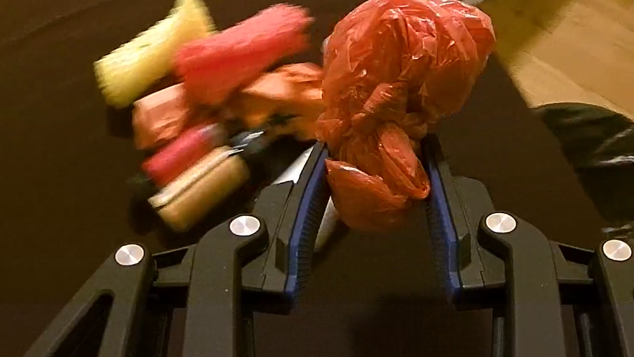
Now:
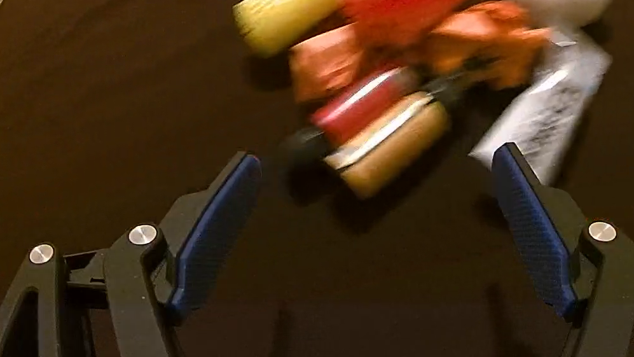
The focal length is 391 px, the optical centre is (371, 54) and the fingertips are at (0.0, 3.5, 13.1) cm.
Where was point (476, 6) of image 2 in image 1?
[284, 67]
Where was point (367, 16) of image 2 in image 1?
[189, 78]
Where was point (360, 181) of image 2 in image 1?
[173, 218]
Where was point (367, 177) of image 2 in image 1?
[178, 215]
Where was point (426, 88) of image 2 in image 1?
[231, 142]
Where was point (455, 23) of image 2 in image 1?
[262, 83]
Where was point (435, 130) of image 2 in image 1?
[235, 178]
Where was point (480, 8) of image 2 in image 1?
[285, 69]
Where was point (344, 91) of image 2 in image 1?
[172, 142]
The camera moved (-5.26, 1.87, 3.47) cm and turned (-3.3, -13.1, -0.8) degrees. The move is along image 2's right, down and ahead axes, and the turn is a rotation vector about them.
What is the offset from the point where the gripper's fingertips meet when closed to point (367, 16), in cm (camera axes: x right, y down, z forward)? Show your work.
Same point in image 1: (189, 78)
Lens distortion: too large to triangulate
Depth ≈ 18.5 cm
Right of the camera = (x − centre x) × depth / focal length = (367 − 371) × 18.5 / 391 = -0.2 cm
Down from the camera = (y − centre y) × depth / focal length = (16 − 54) × 18.5 / 391 = -1.8 cm
Offset = (right, down, depth) − fingertips = (-0.2, -1.8, 18.5) − (0.0, 3.5, 13.1) = (-0.2, -5.3, 5.4) cm
Between the fingers? no
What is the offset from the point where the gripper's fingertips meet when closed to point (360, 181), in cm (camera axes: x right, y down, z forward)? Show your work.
Same point in image 1: (173, 218)
Lens distortion: too large to triangulate
Depth ≈ 14.3 cm
Right of the camera ≈ -0.4 cm
Down from the camera ≈ 4.8 cm
Offset = (right, down, depth) − fingertips = (-0.4, 4.8, 14.3) − (0.0, 3.5, 13.1) = (-0.4, 1.3, 1.2) cm
Between the fingers? maybe
